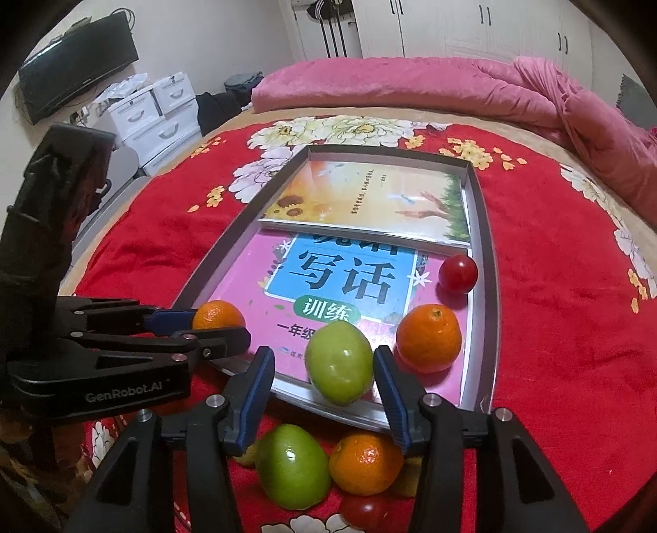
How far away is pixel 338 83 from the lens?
0.518 metres

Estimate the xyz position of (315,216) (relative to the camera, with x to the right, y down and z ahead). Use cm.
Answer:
(-1.0, -6.9, 23.7)

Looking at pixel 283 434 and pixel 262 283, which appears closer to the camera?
pixel 283 434

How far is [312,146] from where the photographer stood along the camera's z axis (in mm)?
315

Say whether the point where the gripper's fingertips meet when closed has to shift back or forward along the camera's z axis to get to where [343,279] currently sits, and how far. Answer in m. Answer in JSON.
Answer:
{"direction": "forward", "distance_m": 0.071}

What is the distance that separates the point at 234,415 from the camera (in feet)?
0.229

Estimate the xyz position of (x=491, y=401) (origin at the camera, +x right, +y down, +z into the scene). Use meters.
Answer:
(0.086, 0.059, 0.100)

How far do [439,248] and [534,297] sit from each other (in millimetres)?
96

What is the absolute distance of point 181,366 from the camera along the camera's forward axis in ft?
0.280

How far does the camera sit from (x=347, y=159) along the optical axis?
30.7cm

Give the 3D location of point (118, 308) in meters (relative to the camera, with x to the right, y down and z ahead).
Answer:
(-0.137, 0.014, 0.125)

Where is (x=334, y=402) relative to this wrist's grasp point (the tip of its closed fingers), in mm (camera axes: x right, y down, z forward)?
(3, 23, -8)

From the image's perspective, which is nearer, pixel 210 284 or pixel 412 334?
pixel 412 334

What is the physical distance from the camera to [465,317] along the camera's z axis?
16.5 cm

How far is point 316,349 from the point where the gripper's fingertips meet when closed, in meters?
0.008

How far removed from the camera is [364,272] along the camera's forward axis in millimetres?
201

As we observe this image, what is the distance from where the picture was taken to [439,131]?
338 mm

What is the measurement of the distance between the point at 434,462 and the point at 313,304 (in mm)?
151

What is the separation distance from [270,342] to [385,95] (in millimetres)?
632

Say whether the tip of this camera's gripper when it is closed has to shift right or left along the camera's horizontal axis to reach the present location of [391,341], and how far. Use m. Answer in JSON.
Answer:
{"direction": "right", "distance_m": 0.043}

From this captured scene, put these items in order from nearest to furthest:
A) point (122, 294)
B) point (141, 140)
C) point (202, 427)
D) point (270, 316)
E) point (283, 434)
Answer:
point (202, 427), point (283, 434), point (270, 316), point (122, 294), point (141, 140)

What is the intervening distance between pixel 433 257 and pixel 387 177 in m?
0.127

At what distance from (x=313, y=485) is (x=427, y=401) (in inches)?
3.30

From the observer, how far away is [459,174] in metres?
0.257

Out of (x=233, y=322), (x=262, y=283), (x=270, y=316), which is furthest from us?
(x=262, y=283)

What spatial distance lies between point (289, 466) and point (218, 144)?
582 millimetres

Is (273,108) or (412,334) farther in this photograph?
(273,108)
